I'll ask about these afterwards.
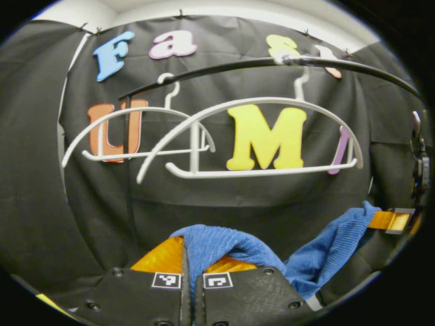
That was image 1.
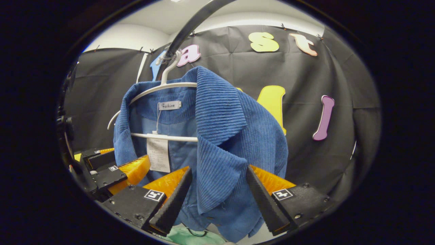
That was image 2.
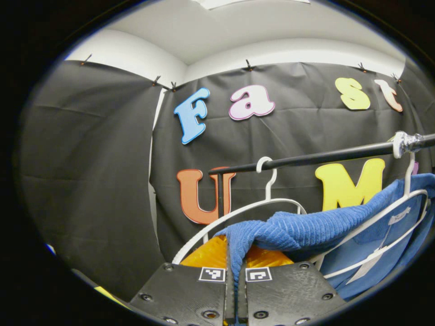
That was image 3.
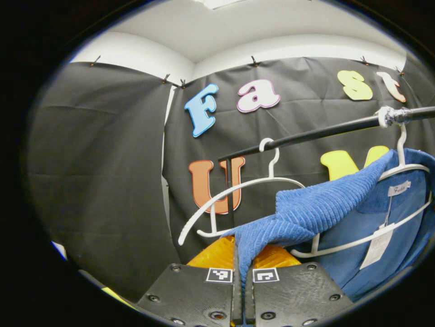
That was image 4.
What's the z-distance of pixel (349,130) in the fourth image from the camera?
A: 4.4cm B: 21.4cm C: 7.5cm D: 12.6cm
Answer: D
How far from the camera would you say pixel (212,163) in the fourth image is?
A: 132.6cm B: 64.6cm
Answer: B
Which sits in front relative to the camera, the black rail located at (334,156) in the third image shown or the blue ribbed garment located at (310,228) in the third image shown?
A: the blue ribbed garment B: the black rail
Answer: A
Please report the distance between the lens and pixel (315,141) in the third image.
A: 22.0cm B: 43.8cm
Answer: B
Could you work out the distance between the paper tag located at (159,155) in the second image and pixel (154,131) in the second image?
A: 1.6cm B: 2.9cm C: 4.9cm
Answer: C
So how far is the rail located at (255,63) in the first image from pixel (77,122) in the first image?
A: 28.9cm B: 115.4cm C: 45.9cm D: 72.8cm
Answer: D
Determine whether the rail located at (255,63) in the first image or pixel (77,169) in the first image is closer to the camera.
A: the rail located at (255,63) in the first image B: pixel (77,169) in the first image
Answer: A
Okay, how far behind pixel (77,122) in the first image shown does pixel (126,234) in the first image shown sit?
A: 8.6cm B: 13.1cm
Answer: B
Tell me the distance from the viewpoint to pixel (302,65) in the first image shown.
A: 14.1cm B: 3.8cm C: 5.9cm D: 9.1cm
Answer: A
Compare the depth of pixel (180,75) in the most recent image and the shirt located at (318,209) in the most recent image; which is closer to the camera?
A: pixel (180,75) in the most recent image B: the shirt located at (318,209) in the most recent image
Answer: B
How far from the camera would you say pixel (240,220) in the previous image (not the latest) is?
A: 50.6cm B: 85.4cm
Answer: A
